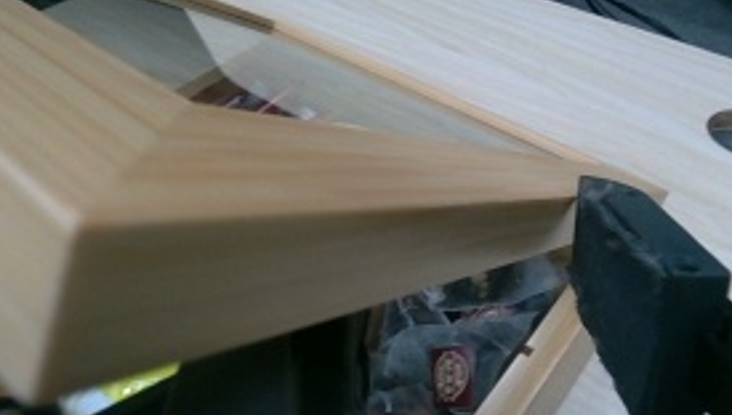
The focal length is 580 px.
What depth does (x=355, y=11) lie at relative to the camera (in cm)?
49.6

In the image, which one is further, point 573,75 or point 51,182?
point 573,75

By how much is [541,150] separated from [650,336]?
18.1cm

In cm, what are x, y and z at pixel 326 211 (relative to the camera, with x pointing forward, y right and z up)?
(5.7, -0.4, 0.0)

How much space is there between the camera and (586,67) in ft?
1.37

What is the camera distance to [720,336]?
67 mm

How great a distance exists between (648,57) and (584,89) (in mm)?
72

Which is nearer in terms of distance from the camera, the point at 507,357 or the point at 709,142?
the point at 507,357

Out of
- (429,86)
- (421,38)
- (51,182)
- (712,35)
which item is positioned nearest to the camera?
(51,182)

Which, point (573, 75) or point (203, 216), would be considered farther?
point (573, 75)

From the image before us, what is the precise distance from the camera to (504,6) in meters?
0.49

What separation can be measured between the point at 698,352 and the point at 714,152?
0.33 meters

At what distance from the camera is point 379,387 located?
0.655 ft

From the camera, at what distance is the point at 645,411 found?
75 mm

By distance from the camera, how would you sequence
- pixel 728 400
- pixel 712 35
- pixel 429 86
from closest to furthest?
pixel 728 400 < pixel 429 86 < pixel 712 35

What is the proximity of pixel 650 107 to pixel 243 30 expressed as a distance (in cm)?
27.2

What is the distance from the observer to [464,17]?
0.48 meters

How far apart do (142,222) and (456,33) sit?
0.45 meters

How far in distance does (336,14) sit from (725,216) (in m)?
0.34

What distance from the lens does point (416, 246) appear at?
0.07m

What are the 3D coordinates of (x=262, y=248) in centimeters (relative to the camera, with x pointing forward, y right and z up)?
(5.3, -0.9, -0.4)

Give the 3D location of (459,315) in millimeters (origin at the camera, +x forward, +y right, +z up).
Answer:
(222, 36, -41)

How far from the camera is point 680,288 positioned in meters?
0.07
